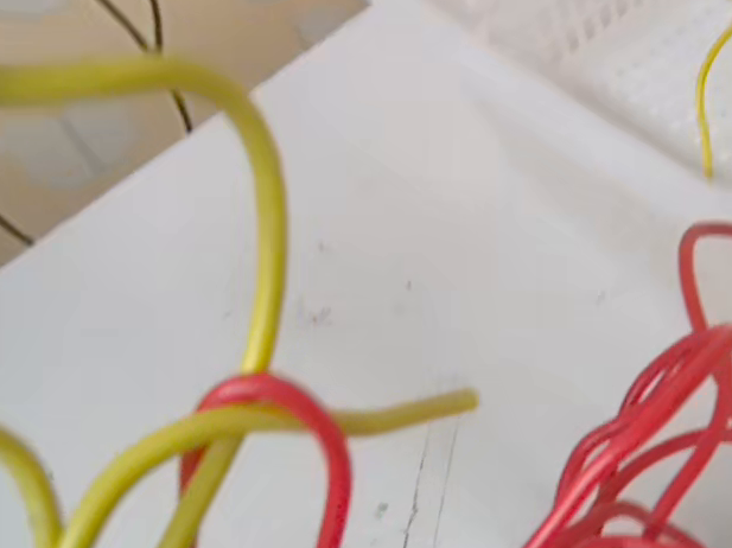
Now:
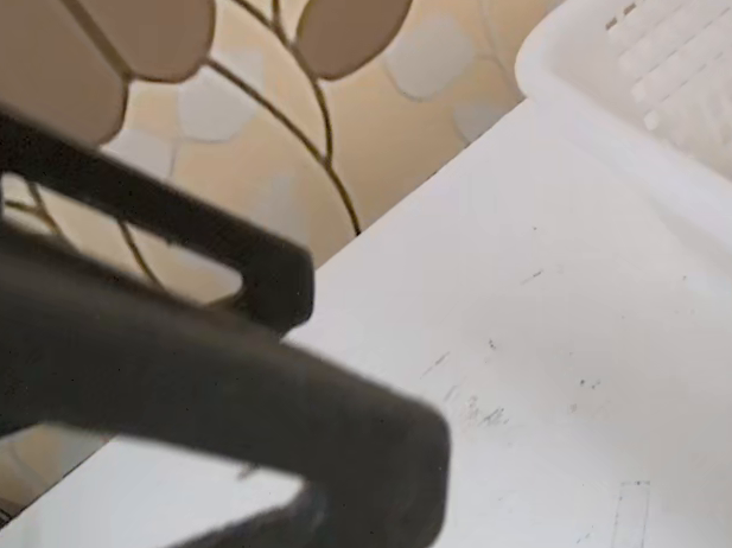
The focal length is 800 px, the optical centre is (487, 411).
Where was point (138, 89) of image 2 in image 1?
out of view
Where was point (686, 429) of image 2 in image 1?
[502, 330]
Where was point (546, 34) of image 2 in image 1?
out of view
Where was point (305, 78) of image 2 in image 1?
out of view
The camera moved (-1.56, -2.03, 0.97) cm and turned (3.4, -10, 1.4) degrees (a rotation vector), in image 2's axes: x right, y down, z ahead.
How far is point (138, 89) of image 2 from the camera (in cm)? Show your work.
In image 1: out of view, so can't triangulate
Estimated depth ~ 48.7 cm
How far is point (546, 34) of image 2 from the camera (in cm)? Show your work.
In image 1: out of view, so can't triangulate
Estimated depth ~ 33.7 cm
